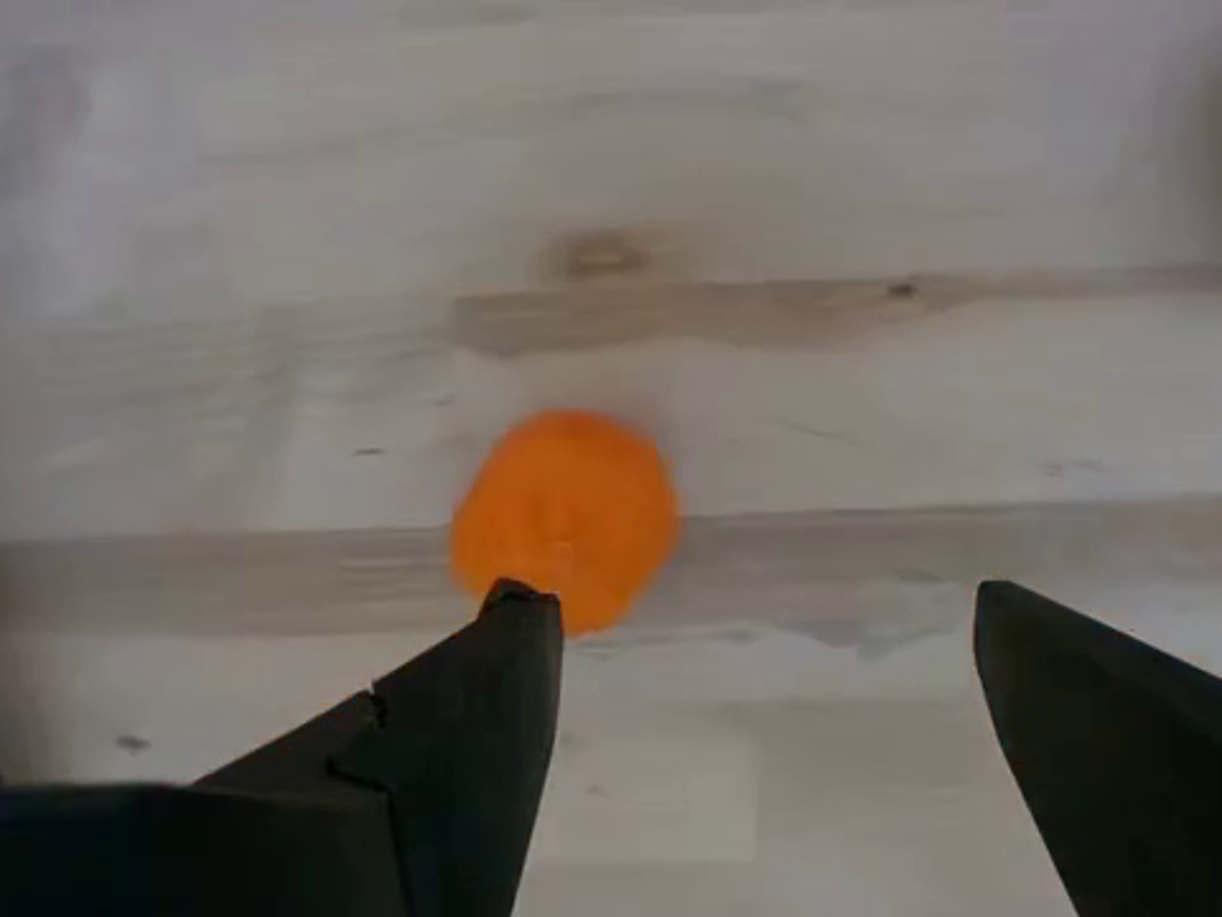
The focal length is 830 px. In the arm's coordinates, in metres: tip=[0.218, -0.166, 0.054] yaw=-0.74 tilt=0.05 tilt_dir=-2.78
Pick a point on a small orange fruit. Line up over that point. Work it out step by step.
Small orange fruit: at (566, 513)
Where the gripper would land: (745, 427)
Error right in the image ≈ -0.034 m
Error up in the image ≈ -0.008 m
Image right, in the arm's axes = (cos(yaw), sin(yaw)) = (cos(-0.74), sin(-0.74)) = (0.738, -0.674)
Image up, in the arm's axes = (-sin(yaw), cos(yaw)) = (0.674, 0.738)
Move = error right * image right + error up * image up = -0.034 * (0.738, -0.674) + (-0.008) * (0.674, 0.738) = (-0.030, 0.017) m
Target = tip + move = (0.218, -0.166) + (-0.030, 0.017) = (0.188, -0.149) m
Distance to move = sqrt((-0.030)^2 + 0.017^2) = 0.034 m
Already lined up (within 0.02 m)? 0.034 >= 0.02, so no
